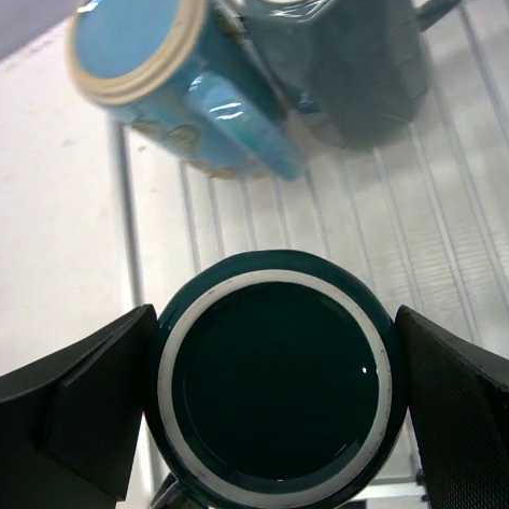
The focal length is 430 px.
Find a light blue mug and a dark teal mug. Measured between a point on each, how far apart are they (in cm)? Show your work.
Light blue mug: pixel (156, 57), depth ≈ 19.0 cm
Dark teal mug: pixel (276, 406), depth ≈ 12.7 cm
Gap across the image ≈ 14.6 cm
Depth gap = 19.0 − 12.7 = 6.3 cm
Straight-line distance = √(gap across the image² + depth gap²) = √(14.6² + 6.3²) = 15.9 cm
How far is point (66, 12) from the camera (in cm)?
50.0
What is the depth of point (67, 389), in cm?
8.4
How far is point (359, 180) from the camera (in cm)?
30.9
